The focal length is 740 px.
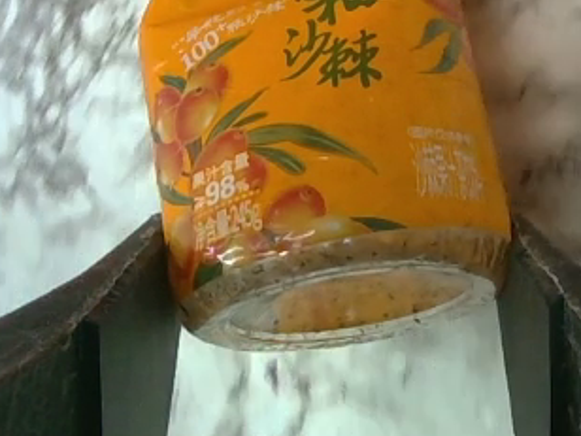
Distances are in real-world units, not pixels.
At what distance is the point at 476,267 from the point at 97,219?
27.7 cm

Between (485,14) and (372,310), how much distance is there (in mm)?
76

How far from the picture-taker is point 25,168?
464 mm

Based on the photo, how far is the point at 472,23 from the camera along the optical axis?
0.17m

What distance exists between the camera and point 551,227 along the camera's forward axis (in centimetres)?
15.7

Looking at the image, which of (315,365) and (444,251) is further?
(315,365)

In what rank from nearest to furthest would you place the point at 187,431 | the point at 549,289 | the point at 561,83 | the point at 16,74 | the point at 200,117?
the point at 549,289
the point at 200,117
the point at 561,83
the point at 187,431
the point at 16,74

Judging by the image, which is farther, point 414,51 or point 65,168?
point 65,168

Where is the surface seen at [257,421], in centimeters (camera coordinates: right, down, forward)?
(-1.0, 6.8, 26.1)

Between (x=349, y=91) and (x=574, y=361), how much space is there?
5.4 cm

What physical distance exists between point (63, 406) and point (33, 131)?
384mm

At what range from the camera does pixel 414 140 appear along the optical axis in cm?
11.9

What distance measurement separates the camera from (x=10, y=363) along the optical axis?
0.281ft

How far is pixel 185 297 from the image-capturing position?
0.13 meters

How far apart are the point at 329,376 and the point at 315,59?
127 millimetres

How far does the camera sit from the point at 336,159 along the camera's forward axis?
0.384ft

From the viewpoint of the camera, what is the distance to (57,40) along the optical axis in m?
0.41

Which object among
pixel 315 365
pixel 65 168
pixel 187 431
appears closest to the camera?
pixel 315 365

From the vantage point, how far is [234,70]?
0.420ft

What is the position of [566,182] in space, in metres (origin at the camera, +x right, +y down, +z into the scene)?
(0.059, -0.007, 0.153)

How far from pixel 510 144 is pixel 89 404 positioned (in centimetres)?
10.7

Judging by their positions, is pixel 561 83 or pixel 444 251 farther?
pixel 561 83

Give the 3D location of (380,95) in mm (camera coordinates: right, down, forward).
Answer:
(15, -20, 120)
